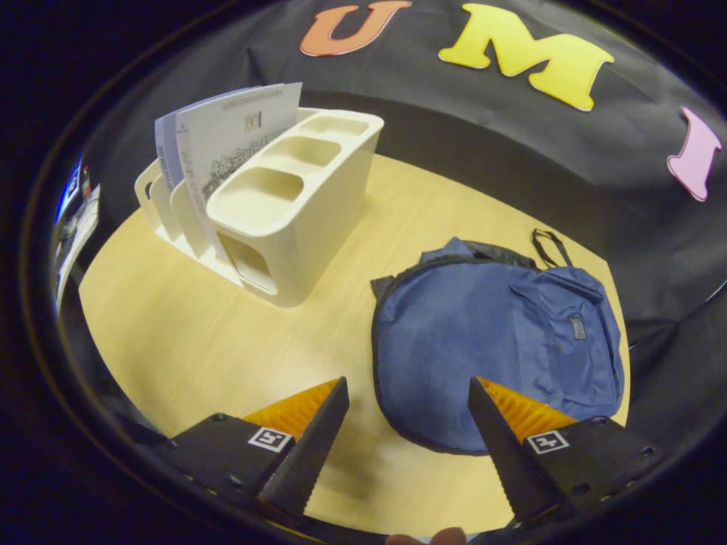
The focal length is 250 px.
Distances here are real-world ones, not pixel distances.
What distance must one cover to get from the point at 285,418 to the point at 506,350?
0.250 metres

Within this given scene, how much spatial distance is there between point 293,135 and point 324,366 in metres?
0.335

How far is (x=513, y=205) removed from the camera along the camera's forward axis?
0.575m

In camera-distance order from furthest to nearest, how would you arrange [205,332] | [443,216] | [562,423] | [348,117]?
[443,216], [348,117], [205,332], [562,423]

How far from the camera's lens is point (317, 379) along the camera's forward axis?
0.249m

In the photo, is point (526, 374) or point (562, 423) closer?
point (562, 423)

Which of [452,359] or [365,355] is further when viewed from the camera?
[365,355]

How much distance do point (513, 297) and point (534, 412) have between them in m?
0.248

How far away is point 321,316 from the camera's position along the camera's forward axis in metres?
0.309

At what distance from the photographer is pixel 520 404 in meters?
0.086

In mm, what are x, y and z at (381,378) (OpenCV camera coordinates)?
(15, 122, 232)

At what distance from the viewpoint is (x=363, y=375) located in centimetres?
25.7

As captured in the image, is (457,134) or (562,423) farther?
(457,134)

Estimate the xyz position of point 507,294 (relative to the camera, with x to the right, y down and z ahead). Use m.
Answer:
(0.189, 0.029, 0.290)

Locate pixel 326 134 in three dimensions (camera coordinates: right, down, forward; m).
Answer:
(-0.067, -0.240, 0.326)

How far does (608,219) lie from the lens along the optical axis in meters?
0.397

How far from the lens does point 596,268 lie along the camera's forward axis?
1.466 ft

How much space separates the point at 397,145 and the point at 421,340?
630mm

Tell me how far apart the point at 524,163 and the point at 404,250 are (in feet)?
1.354

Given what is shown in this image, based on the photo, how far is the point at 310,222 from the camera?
0.755 feet

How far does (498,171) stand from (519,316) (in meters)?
0.467

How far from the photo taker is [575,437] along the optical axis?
0.137 feet

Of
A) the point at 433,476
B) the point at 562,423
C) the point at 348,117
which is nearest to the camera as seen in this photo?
the point at 562,423
